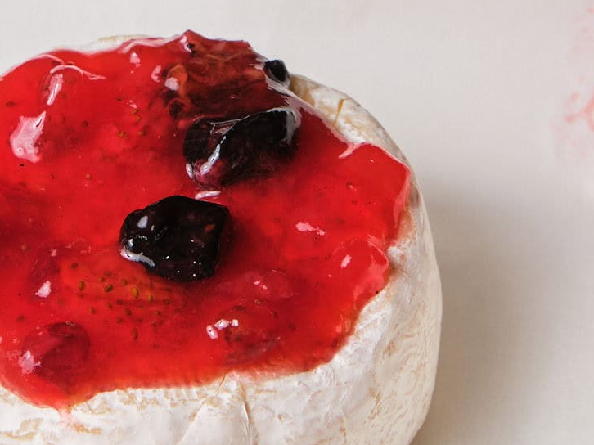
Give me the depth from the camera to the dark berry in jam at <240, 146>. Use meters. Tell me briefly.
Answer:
It's about 0.44 meters away.
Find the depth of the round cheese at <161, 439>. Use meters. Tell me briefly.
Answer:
It's roughly 0.42 meters from the lens.
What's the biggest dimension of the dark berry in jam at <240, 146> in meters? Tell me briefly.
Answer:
Estimated 0.02 meters.
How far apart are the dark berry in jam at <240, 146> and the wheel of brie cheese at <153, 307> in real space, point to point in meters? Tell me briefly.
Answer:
~0.03 meters
